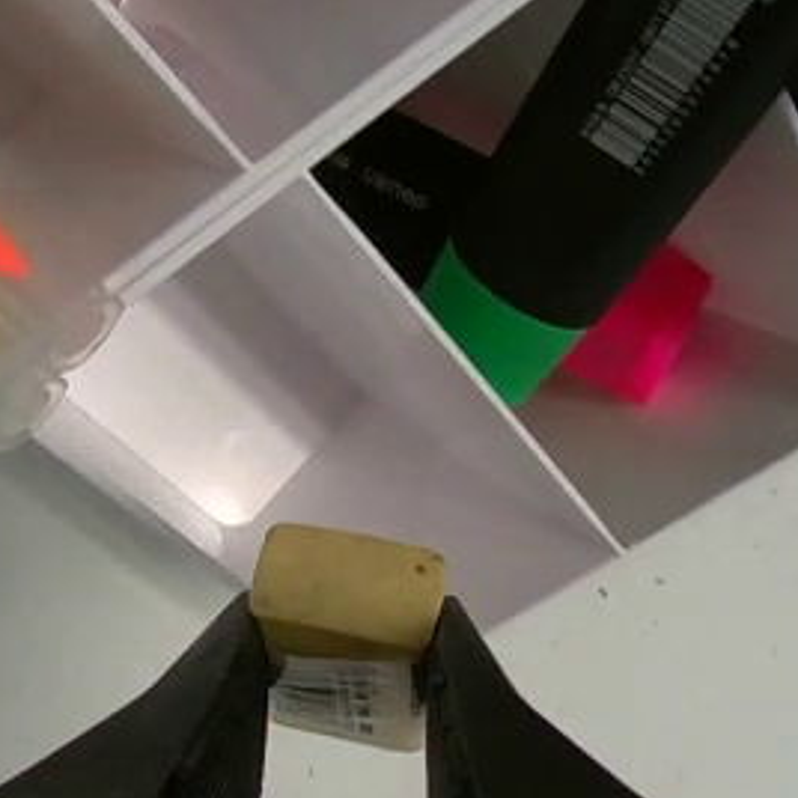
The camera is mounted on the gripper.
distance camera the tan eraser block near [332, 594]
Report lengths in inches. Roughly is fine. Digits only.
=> 5
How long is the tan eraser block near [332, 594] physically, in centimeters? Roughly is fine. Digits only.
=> 2
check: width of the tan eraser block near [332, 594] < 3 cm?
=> yes
